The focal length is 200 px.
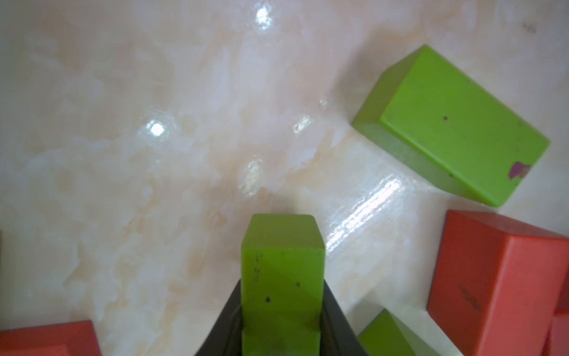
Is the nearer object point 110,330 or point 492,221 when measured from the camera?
point 492,221

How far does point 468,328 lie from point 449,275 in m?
0.02

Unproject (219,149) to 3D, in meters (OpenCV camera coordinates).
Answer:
(-0.032, -0.012, 0.103)

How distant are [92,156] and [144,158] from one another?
2.7 cm

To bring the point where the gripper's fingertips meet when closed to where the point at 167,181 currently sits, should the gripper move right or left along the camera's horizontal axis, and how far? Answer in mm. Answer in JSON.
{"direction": "left", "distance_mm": 60}

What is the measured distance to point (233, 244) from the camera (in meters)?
0.11

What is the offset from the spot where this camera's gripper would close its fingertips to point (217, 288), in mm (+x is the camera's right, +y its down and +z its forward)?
(-37, 11, 20)

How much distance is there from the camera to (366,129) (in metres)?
0.09

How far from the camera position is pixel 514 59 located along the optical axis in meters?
0.10

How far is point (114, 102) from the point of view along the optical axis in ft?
0.33

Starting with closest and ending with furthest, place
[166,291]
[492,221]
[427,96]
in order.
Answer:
[427,96]
[492,221]
[166,291]

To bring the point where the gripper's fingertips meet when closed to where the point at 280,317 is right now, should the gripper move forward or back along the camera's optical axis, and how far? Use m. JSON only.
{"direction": "back", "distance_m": 0.025}

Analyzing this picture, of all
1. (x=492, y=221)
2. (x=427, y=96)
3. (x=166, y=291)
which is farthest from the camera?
(x=166, y=291)

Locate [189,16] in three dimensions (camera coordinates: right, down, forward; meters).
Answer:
(-0.043, -0.069, 0.093)

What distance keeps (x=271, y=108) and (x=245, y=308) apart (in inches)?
3.19

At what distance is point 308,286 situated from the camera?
6.9cm

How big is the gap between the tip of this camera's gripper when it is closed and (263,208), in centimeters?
3.7

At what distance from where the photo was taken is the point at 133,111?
3.93 inches

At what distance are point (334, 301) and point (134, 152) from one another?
11.5 cm

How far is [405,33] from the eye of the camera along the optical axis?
9.4 centimetres

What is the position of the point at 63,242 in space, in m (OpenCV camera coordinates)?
(-0.122, 0.036, 0.111)

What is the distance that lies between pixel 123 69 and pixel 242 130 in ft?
0.21

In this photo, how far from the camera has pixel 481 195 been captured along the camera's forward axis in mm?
76

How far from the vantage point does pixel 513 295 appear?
82mm

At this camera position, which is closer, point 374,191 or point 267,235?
point 267,235

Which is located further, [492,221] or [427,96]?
[492,221]

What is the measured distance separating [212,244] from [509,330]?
0.461 ft
